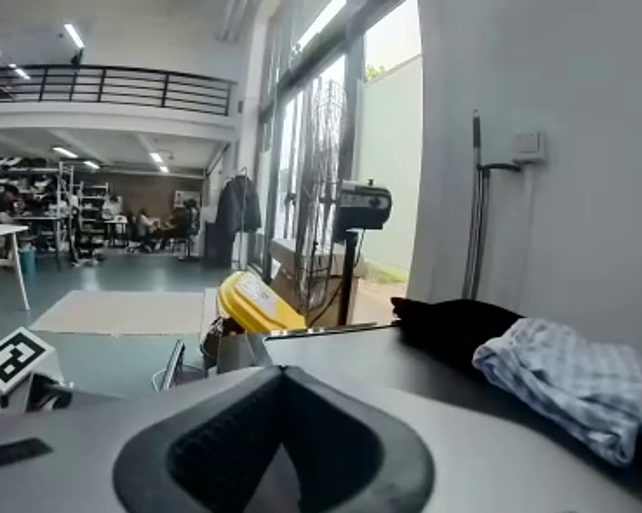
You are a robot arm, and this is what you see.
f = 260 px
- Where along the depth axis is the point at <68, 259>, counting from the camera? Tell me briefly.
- Maybe 3.3 meters.
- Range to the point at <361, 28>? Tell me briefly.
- It's 1.7 meters away.
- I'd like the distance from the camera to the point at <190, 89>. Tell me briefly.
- It's 4.4 meters away.
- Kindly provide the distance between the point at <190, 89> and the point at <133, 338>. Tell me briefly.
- Somewhere around 5.0 meters.
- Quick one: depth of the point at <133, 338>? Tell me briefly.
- I'd estimate 1.7 meters.
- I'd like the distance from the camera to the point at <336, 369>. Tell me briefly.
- Close to 0.3 meters.
